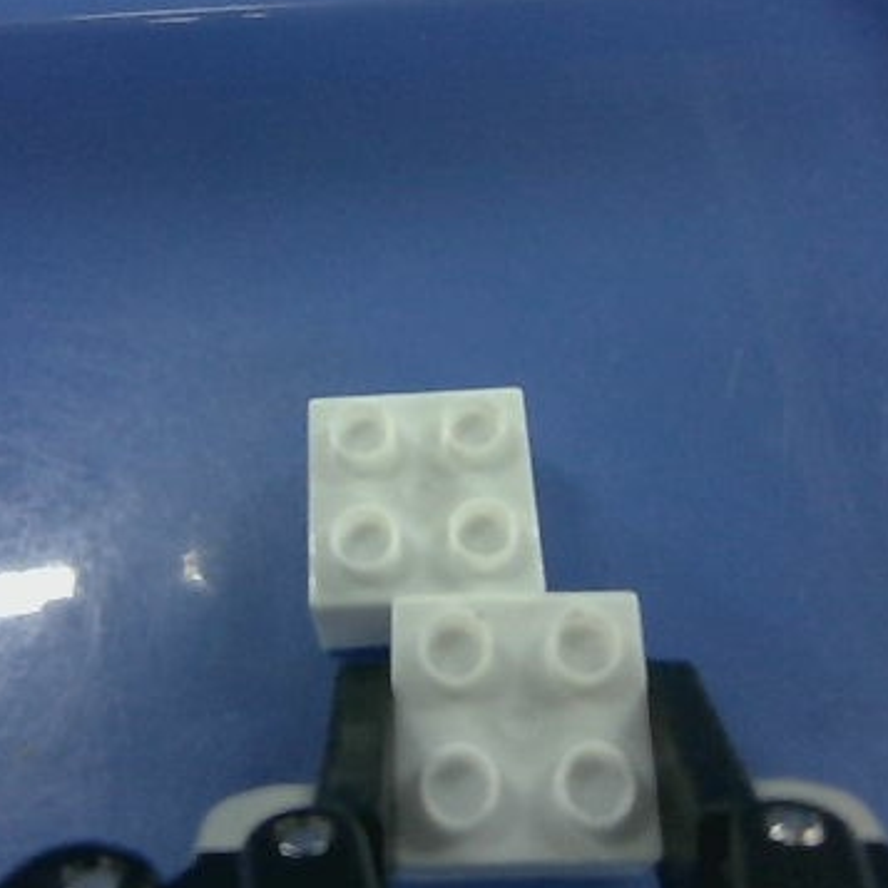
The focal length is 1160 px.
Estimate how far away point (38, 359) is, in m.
0.198
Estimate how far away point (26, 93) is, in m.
0.230
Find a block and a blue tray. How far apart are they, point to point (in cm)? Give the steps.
Block: at (421, 491), depth ≈ 16.2 cm
Blue tray: at (764, 130), depth ≈ 22.4 cm
Offset across the image ≈ 9.0 cm
Depth offset = 22.4 − 16.2 = 6.2 cm
Distance = √(offset across the image² + depth offset²) = √(9.0² + 6.2²) = 10.9 cm
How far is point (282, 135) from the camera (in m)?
0.224
